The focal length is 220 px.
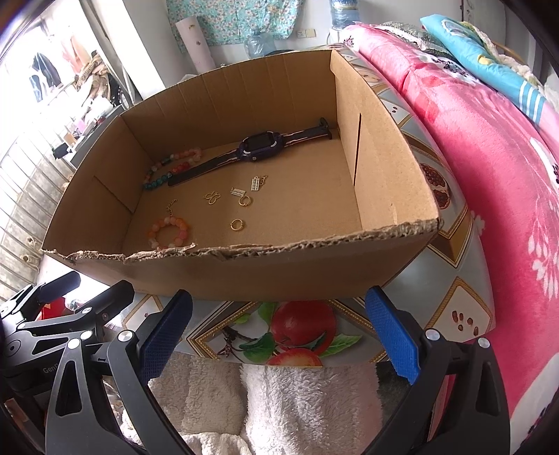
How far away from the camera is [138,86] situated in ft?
4.127

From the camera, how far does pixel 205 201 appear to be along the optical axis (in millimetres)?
237

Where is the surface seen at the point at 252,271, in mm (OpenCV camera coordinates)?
(-11, 17, 91)

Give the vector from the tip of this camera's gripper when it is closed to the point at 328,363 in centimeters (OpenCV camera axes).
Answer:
(3.8, 6.3, 0.9)

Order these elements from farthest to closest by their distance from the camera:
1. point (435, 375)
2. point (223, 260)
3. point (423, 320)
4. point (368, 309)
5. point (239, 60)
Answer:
1. point (239, 60)
2. point (423, 320)
3. point (368, 309)
4. point (223, 260)
5. point (435, 375)

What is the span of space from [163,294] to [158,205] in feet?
0.427

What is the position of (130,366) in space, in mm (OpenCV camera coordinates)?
(-48, 44, 47)

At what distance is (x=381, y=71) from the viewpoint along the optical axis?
1.272 ft

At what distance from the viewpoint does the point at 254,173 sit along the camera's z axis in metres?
0.241

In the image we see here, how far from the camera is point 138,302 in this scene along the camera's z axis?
0.192m

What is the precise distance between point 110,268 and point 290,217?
159 millimetres

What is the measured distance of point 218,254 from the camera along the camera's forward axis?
0.244 ft

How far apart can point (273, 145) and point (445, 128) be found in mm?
269

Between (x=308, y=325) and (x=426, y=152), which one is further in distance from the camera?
(x=426, y=152)

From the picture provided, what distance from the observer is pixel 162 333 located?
73 millimetres

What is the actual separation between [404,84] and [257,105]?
33.5cm

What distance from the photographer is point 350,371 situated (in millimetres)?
162

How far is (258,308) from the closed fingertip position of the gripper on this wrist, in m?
0.051

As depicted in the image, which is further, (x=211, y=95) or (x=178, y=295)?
(x=211, y=95)

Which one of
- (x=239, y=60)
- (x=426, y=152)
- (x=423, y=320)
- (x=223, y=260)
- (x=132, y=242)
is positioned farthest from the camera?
(x=239, y=60)

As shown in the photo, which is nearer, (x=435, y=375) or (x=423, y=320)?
(x=435, y=375)

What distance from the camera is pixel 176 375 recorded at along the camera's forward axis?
0.603 feet

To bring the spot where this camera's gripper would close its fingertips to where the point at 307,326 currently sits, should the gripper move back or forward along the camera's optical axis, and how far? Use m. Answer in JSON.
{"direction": "forward", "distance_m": 0.026}

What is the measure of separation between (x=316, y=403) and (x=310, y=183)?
214 mm

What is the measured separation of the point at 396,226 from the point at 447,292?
138 mm

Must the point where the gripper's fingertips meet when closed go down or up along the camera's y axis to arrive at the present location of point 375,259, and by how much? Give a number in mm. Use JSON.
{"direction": "up", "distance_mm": 25}

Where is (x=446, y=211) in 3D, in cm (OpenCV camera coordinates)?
(16.9, -2.0, 16.5)
